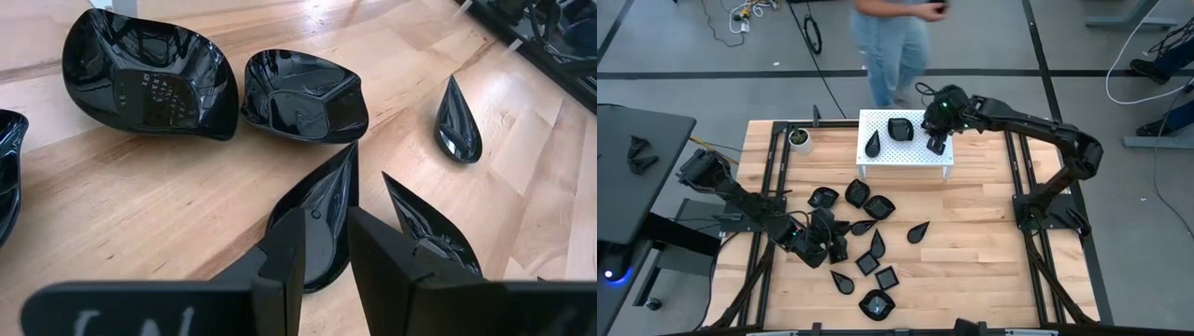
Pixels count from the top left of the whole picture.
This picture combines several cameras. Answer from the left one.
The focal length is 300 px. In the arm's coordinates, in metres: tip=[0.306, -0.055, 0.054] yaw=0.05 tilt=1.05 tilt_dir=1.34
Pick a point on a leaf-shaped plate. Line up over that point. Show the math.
Leaf-shaped plate: at (321, 210)
Spot straight below the gripper: (268, 274)
Offset right in the image ≈ 0.024 m
Offset up in the image ≈ 0.035 m
Image right, in the arm's axes = (cos(yaw), sin(yaw)) = (cos(0.05), sin(0.05)) = (0.999, 0.050)
Image up, in the arm's axes = (-sin(yaw), cos(yaw)) = (-0.050, 0.999)
Move = offset right · image right + offset up · image up = 0.024 · (0.999, 0.050) + 0.035 · (-0.050, 0.999) = (0.022, 0.036) m
New position = tip + move = (0.306, -0.055) + (0.022, 0.036) = (0.328, -0.019) m
Distance to move = √(0.022² + 0.036²) = 0.042 m
Lined up before the move (within 0.02 m)? 0.042 ≥ 0.02, so no
